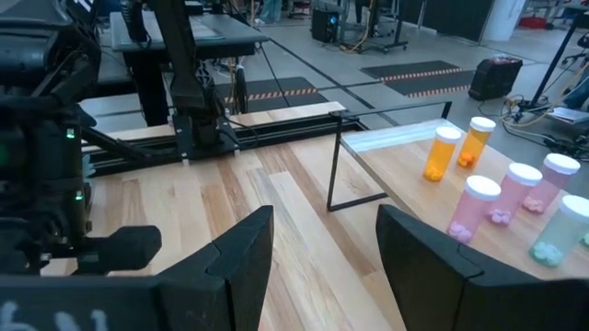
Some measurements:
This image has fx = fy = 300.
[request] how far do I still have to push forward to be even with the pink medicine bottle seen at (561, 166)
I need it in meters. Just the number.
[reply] 0.169
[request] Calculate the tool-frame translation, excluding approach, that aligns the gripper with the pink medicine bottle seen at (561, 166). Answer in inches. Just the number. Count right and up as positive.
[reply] (9.4, -1.7)
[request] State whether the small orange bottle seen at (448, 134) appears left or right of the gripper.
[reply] right
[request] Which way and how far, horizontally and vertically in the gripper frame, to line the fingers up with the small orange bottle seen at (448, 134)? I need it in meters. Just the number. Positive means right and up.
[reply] (0.152, -0.026)
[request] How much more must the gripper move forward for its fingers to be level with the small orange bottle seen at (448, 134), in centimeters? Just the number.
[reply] 22.1
